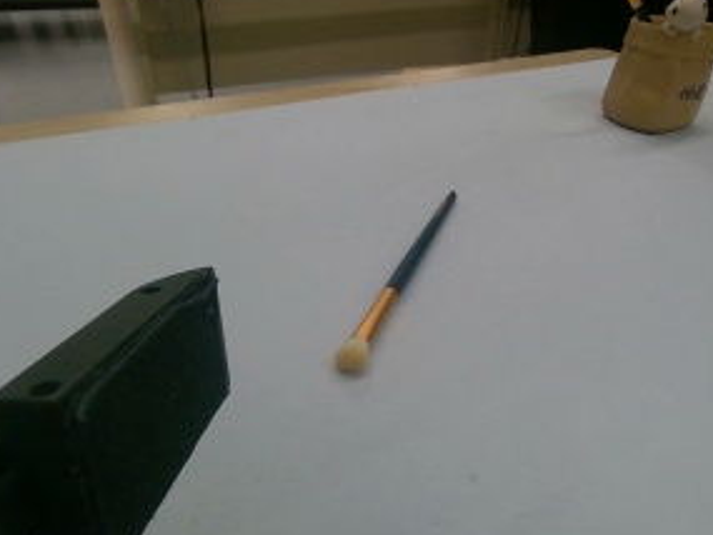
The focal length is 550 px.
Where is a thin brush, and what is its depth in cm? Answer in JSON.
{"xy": [396, 278], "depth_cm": 24.3}
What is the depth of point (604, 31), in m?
1.404
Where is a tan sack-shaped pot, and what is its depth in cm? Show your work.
Pixel: (664, 68)
Edges: (622, 57), (706, 89)
Apparent size = √((706 - 622)² + (89 - 57)²) = 90 px
Actual size ≈ 7.2 cm
Distance = focal length · actual size / apparent size = 550 · 7.2 / 90 = 44.0 cm
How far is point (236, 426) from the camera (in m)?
0.182
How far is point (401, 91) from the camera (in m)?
0.485
